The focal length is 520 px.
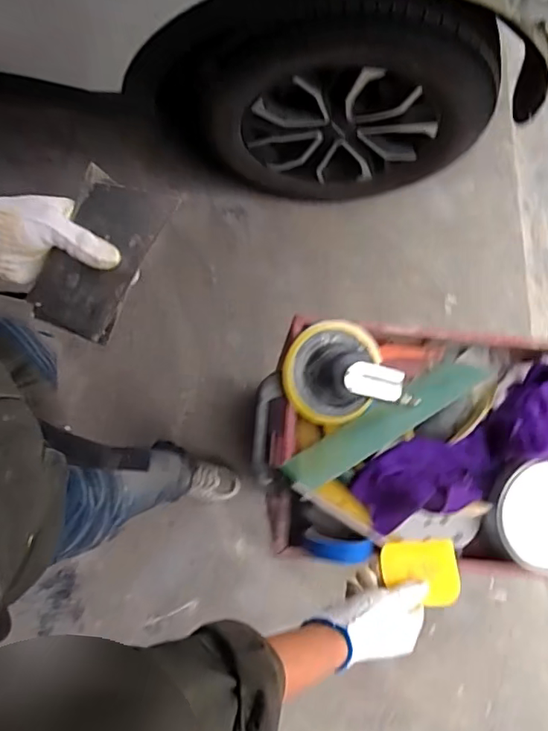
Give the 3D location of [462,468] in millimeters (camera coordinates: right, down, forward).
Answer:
(266, 146, 741)

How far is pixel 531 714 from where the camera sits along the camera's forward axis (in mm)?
1396

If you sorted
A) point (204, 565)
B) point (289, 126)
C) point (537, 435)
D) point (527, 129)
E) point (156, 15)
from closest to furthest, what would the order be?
point (537, 435)
point (156, 15)
point (289, 126)
point (204, 565)
point (527, 129)

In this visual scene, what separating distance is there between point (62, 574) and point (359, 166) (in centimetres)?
132.2

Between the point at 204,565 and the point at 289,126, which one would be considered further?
the point at 204,565

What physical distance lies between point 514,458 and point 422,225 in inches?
37.84

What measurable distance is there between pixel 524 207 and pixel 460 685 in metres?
1.42

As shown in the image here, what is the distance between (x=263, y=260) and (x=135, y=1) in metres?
0.74

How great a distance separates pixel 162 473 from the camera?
0.93 meters

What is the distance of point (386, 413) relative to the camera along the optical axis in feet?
2.48

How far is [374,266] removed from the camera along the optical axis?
1539mm

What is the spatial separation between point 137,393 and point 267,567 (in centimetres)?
58.2

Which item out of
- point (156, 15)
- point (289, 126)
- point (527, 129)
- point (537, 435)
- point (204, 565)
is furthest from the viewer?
point (527, 129)

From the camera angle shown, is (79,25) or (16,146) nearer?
(79,25)

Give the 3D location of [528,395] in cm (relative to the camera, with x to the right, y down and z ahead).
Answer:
(35.6, 4.2, 73.4)

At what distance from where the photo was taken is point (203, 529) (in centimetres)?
138.4

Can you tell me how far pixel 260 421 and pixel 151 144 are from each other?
881 millimetres

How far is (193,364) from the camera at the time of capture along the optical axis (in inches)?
57.81

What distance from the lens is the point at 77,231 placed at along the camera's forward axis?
43.7 centimetres

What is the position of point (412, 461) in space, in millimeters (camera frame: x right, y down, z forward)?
(182, 125, 687)

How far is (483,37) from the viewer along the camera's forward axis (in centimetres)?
97.1

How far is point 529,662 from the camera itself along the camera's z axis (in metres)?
1.42
